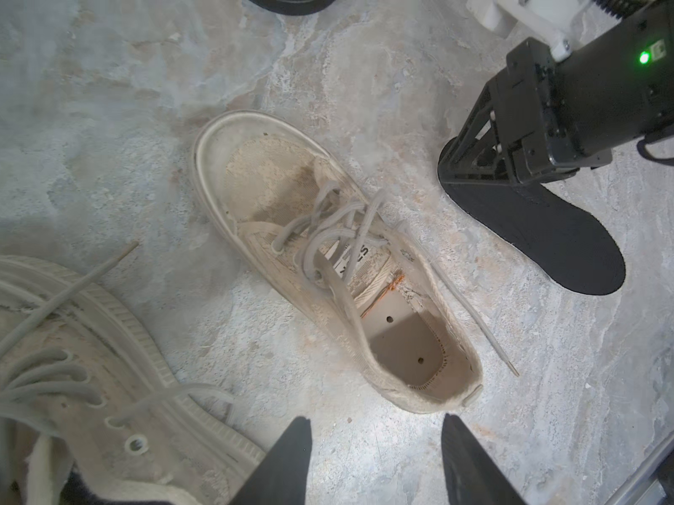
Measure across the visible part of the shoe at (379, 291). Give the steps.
Physical size ~ 22.2 cm
Edge pixels: (209, 122), (480, 391)
Apparent size = sqrt((480 - 209)**2 + (391 - 122)**2) = 382 px
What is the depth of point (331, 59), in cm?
24.5
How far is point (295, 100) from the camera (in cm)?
23.4
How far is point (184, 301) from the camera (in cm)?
20.2
